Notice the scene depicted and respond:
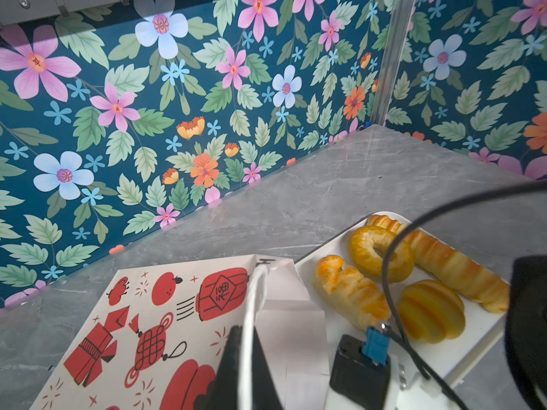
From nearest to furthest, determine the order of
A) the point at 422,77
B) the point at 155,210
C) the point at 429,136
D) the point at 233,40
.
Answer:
the point at 233,40, the point at 155,210, the point at 422,77, the point at 429,136

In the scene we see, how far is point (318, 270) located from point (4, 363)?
52.6 centimetres

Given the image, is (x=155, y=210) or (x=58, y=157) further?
(x=155, y=210)

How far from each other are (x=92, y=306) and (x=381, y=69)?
2.967ft

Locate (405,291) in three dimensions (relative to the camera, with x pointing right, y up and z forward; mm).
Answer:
(182, -114, 345)

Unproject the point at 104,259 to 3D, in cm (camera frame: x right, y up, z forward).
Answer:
(-38.2, -11.5, 47.0)

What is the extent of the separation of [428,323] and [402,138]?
525 mm

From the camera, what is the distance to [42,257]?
0.401 metres

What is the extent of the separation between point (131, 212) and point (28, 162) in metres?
0.185

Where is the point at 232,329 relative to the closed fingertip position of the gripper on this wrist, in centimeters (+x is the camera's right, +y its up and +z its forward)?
(-0.4, 0.5, -0.2)

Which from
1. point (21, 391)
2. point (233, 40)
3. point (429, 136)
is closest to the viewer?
point (21, 391)

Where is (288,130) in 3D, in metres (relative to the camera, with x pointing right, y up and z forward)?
(0.033, 0.187, 0.623)

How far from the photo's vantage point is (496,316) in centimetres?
34.8

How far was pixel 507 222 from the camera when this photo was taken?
46.3cm

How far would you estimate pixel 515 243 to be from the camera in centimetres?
43.1

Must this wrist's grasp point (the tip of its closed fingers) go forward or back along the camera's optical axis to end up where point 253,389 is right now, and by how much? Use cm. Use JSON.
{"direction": "back", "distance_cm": 3.0}

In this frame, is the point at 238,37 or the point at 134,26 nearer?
the point at 134,26

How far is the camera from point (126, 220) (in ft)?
1.549

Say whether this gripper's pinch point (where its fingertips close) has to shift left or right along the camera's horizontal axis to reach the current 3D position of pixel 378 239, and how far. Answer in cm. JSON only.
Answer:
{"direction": "right", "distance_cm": 18.3}

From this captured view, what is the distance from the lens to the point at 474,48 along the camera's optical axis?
0.574m

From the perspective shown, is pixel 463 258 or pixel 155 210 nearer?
pixel 463 258

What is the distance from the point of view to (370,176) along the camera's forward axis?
1.919 ft

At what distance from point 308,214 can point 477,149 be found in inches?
18.88

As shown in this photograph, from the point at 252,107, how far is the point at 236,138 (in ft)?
0.248

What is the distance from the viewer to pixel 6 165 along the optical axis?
1.035 feet

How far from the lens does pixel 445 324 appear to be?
0.305 metres

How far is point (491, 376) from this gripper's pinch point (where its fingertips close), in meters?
0.364
